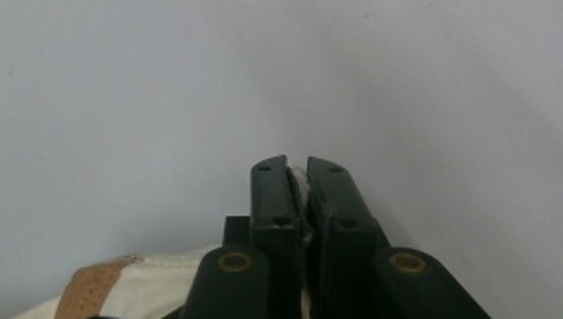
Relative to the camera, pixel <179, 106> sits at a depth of 5.6 inches.
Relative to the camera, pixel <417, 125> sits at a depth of 5.6 inches.
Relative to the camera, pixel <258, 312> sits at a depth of 2.4 inches.
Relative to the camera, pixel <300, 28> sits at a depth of 6.1 inches.
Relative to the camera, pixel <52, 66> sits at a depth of 5.8 inches.
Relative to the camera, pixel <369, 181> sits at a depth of 5.3 inches.
